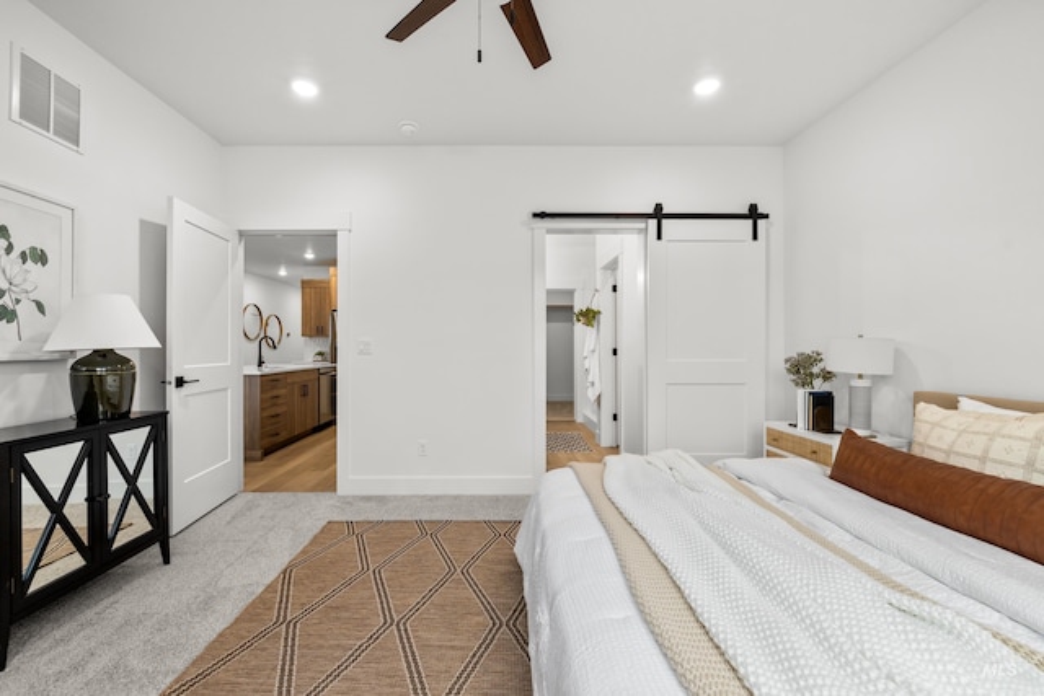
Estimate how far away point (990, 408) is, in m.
1.884
